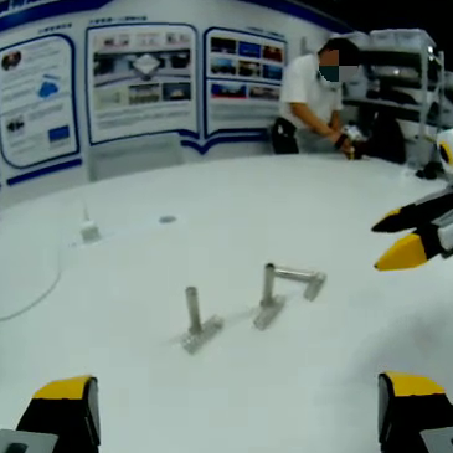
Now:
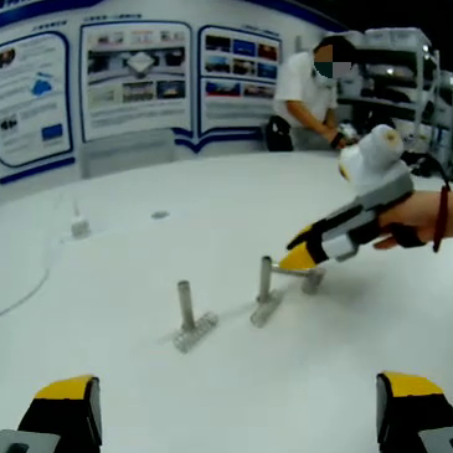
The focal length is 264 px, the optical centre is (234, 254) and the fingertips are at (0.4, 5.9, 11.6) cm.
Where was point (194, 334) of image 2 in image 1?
[200, 337]
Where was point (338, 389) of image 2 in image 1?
[337, 389]
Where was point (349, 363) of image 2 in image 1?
[349, 365]
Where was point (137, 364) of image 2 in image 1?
[145, 365]
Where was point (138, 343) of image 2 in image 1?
[147, 345]
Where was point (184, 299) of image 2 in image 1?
[191, 304]
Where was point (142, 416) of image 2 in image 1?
[150, 414]
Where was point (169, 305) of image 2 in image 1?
[177, 309]
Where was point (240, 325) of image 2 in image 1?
[244, 328]
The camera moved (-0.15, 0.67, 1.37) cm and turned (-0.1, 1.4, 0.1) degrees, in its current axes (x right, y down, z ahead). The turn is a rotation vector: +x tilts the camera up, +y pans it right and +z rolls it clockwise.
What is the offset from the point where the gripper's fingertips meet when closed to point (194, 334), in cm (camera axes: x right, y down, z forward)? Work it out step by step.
Match in image 1: (200, 337)
Lens distortion: small
Corrected for the turn = (200, 337) rotated by (0.1, -1.4, -0.1) degrees = (194, 337)
Shift in y = 337 - 334 = 3 px, too small to triangulate
Depth: about 26.1 cm
Right of the camera: about -4.1 cm
Down from the camera: about 8.2 cm
Offset = (right, down, depth) - fingertips = (-4.1, 8.2, 26.1) - (0.4, 5.9, 11.6) = (-4.5, 2.3, 14.5) cm
Between the fingers? no
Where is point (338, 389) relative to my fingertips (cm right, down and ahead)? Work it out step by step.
Match in image 1: (337, 389)
Lens distortion: too large to triangulate
Depth: about 19.9 cm
Right of the camera: about 9.2 cm
Down from the camera: about 11.9 cm
Offset = (right, down, depth) - fingertips = (9.2, 11.9, 19.9) - (0.4, 5.9, 11.6) = (8.8, 6.0, 8.3) cm
Between the fingers? no
